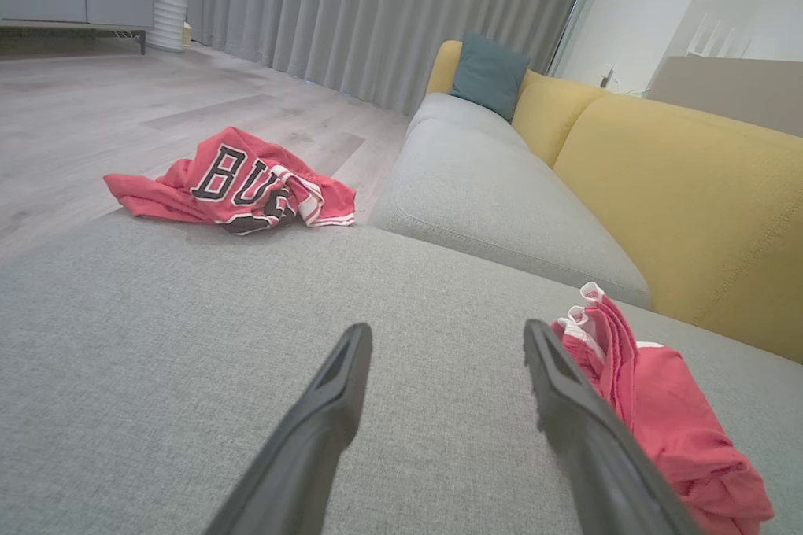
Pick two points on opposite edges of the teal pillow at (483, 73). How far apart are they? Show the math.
Real size ~ 42.3 cm
Edge pixels: (459, 62), (518, 89)
Size in pixels = sqrt((518 - 459)**2 + (89 - 62)**2) = 65 px
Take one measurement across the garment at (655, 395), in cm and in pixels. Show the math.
Real size ~ 18.8 cm
Edge pixels: (586, 304), (759, 531)
Size in pixels = sqrt((759 - 586)**2 + (531 - 304)**2) = 285 px
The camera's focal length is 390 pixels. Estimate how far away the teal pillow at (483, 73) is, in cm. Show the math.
Distance = focal length * real size / size in pixels = 390 * 42.3 / 65 = 253.8 cm
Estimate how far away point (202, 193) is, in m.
0.33
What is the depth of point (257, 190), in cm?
36.0
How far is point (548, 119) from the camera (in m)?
1.85
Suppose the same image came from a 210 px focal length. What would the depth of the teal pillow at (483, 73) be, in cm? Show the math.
Distance = focal length * real size / size in pixels = 210 * 42.3 / 65 = 136.7 cm
